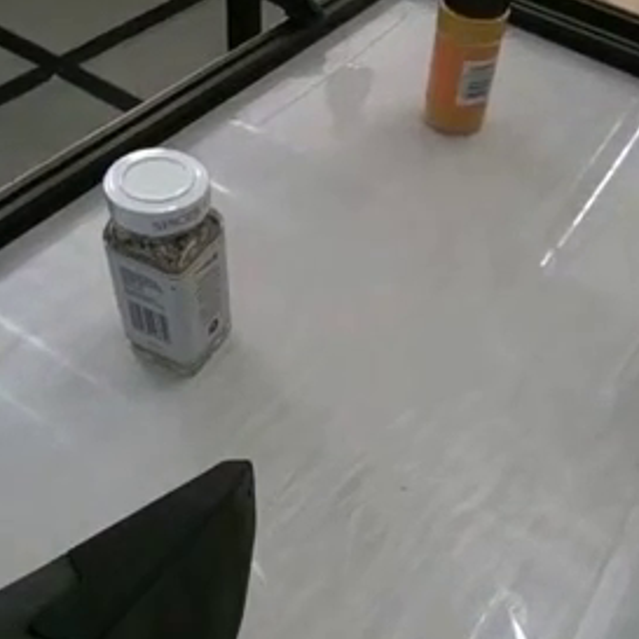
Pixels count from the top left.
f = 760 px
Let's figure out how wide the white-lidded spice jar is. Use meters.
0.05 meters
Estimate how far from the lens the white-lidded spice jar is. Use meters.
0.32 meters
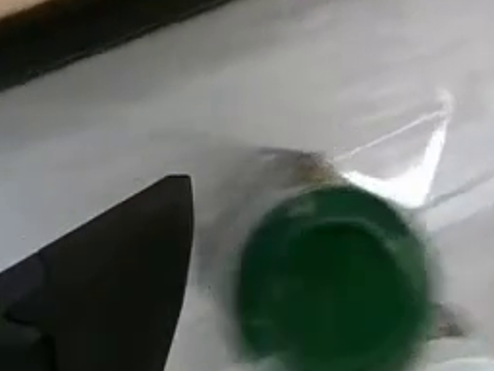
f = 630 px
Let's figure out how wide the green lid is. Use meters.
0.04 meters
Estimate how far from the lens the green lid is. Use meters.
0.12 meters
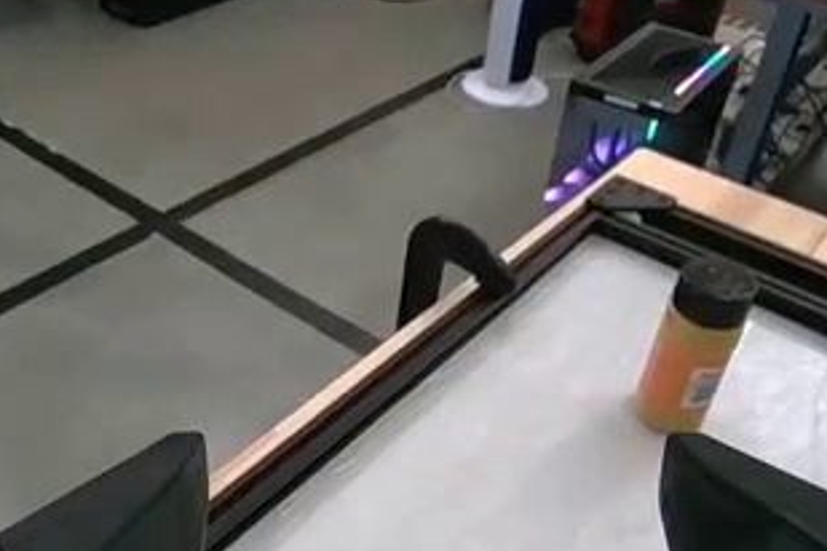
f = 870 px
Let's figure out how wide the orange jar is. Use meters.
0.05 meters
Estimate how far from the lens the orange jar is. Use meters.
0.52 meters
